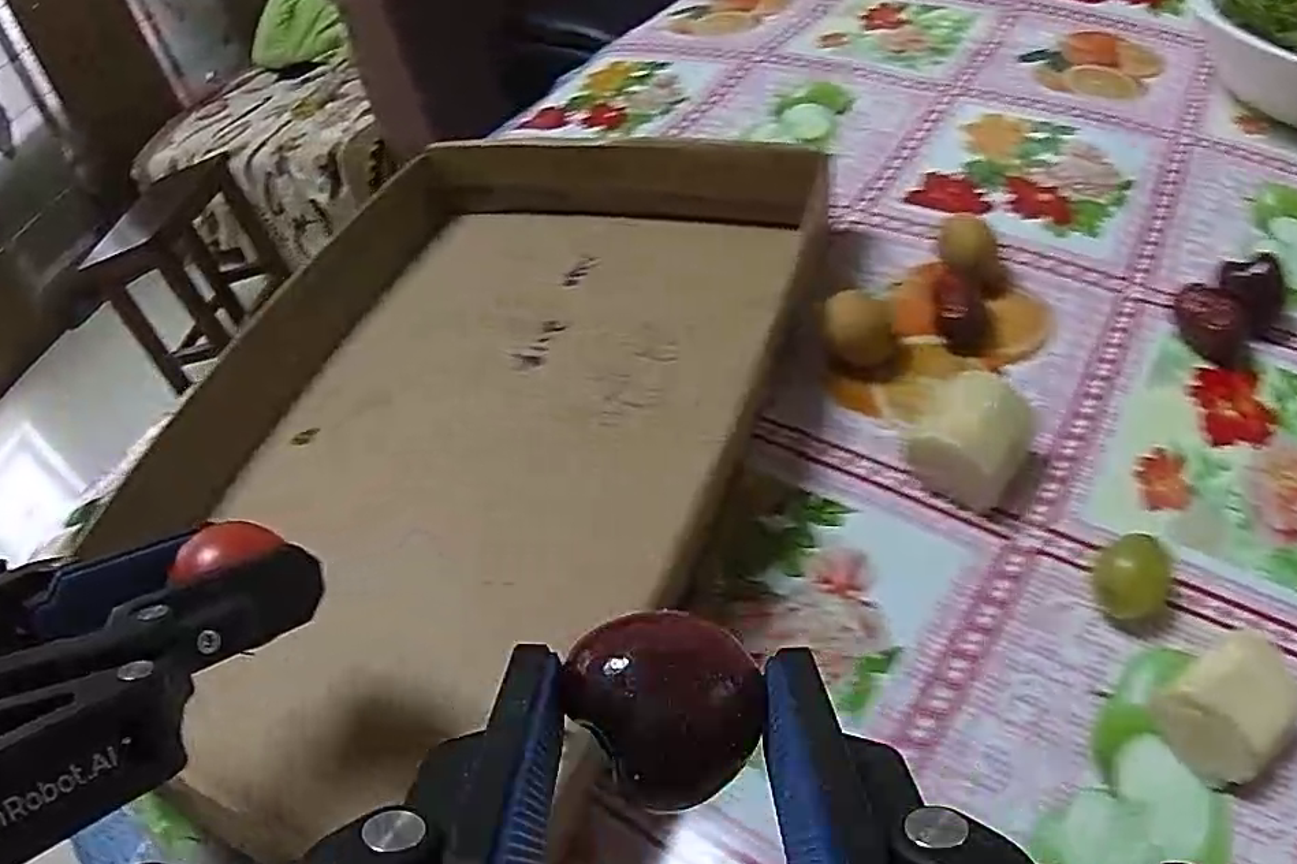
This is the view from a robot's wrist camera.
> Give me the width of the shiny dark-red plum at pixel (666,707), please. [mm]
approx. 25 mm
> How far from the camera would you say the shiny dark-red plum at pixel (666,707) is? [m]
approx. 0.114 m
